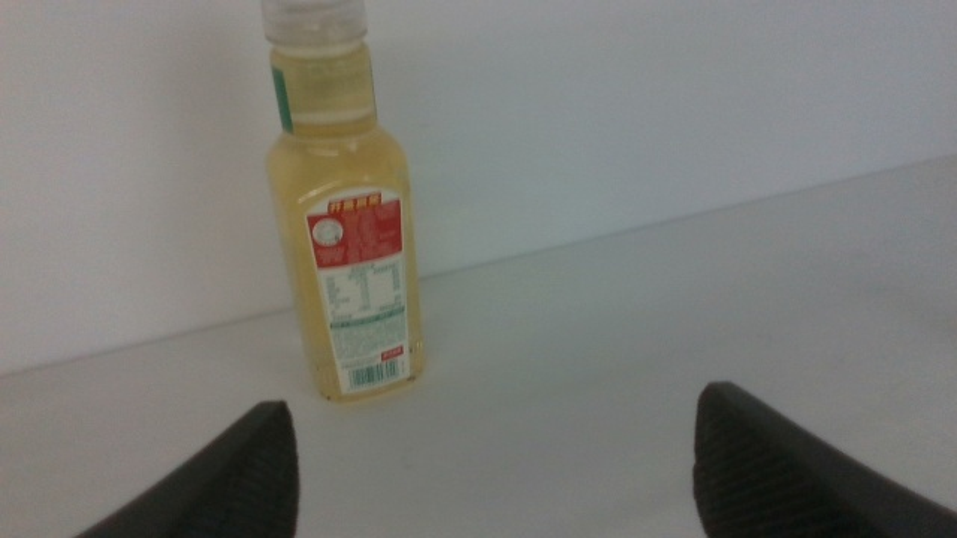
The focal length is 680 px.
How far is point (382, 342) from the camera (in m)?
0.346
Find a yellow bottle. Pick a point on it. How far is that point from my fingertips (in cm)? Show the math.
Where the fingertips would meet: pixel (501, 444), depth ≈ 11.9 cm
Yellow bottle: pixel (337, 157), depth ≈ 29.0 cm
Ahead = object depth - fingertip depth = 29.0 - 11.9 = 17.1 cm
Right of the fingertips ≈ -6.4 cm
Down from the fingertips ≈ -7.8 cm
Distance = √(ahead² + right² + down²) = √(17.1² + (-6.4)² + (-7.8)²) = 19.9 cm
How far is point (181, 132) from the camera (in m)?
0.360
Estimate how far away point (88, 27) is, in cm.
32.1
